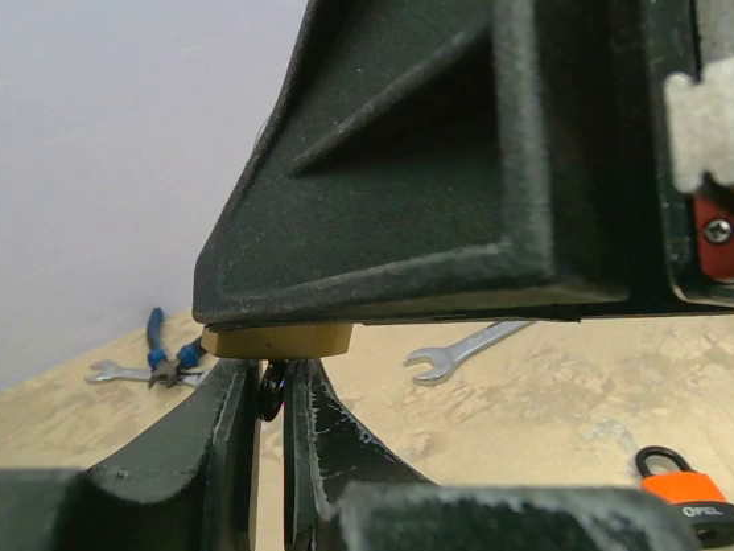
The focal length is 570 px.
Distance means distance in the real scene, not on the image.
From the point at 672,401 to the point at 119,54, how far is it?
589mm

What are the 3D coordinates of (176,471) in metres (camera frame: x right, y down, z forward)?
(-0.025, 0.025, 0.071)

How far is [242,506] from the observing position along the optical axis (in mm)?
81

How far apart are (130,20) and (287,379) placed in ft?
1.793

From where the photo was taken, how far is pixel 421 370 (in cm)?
53.6

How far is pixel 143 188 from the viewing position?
1.988 feet

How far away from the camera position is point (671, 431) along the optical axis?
17.73 inches

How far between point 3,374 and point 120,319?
5.53 inches

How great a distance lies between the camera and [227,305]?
100mm

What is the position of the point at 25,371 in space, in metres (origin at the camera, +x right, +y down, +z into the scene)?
(-0.391, 0.111, 0.609)

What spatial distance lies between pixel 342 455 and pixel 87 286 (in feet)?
2.032

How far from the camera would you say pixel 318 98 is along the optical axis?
0.284ft

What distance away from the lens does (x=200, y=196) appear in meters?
0.645

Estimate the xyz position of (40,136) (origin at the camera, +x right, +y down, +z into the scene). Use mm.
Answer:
(-327, -139, 531)

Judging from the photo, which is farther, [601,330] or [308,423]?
[601,330]

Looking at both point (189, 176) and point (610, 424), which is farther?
point (189, 176)

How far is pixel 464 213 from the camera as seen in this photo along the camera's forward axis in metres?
0.065

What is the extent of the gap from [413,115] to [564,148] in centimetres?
2.6

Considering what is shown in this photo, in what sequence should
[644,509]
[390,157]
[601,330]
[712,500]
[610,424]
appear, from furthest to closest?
1. [601,330]
2. [610,424]
3. [712,500]
4. [390,157]
5. [644,509]

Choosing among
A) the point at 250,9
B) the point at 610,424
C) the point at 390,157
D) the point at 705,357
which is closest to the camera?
the point at 390,157

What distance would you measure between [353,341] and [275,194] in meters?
0.499

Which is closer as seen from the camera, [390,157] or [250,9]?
[390,157]

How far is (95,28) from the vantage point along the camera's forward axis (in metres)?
0.522
